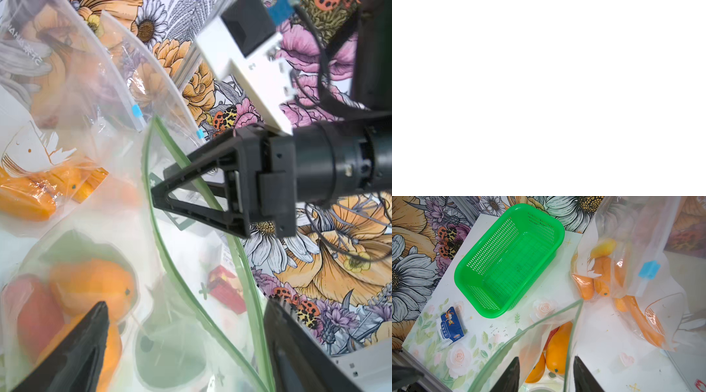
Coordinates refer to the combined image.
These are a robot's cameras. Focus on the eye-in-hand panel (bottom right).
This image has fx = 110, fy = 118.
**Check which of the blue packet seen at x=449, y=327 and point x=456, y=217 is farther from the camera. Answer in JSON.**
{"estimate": "point x=456, y=217"}

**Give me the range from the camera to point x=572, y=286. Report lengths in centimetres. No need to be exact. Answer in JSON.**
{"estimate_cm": 39}

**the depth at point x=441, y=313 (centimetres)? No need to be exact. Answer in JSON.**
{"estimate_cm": 47}

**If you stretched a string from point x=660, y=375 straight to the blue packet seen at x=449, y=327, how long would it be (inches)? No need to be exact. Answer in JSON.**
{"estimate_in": 27}

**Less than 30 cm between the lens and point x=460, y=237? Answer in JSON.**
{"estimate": false}

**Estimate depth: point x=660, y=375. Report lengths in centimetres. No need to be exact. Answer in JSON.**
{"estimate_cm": 29}

